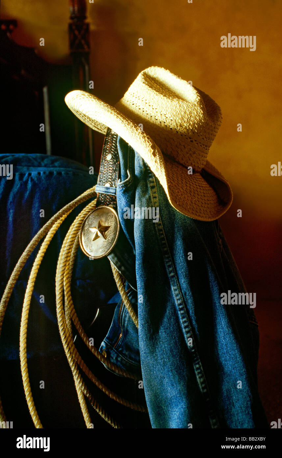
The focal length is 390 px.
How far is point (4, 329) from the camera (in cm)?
73.4
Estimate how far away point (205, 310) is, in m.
0.634
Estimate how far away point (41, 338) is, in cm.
72.6
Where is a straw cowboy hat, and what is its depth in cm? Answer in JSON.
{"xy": [166, 137], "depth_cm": 67.9}
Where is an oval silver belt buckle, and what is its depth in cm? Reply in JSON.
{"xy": [99, 232], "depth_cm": 67.5}
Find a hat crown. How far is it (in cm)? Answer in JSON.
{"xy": [173, 115], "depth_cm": 66.4}
